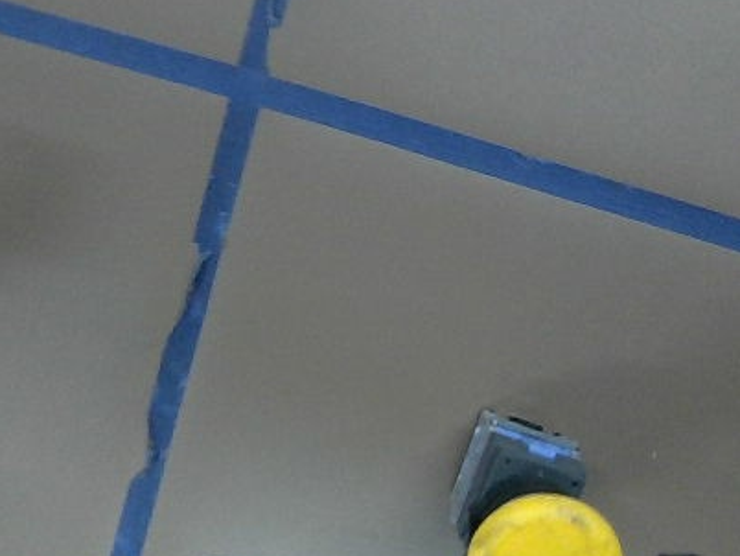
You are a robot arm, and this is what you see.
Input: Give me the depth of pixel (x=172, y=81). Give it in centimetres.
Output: 26.5 centimetres.
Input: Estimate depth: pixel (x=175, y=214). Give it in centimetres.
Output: 27.1 centimetres.
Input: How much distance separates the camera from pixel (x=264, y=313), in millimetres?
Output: 275 millimetres.
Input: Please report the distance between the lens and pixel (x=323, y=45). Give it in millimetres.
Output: 262 millimetres.
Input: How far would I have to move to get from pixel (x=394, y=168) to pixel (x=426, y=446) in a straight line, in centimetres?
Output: 9.1 centimetres.
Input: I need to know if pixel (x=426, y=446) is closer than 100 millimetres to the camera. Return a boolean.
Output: False
